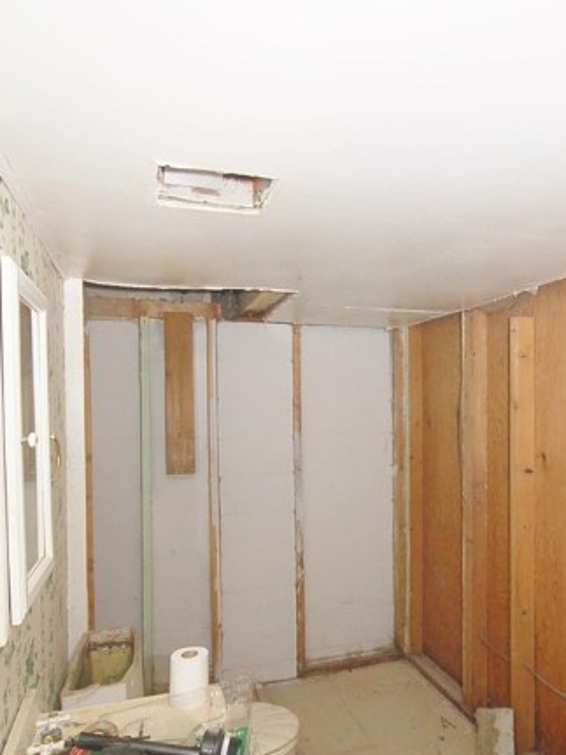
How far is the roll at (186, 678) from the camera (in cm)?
148.5
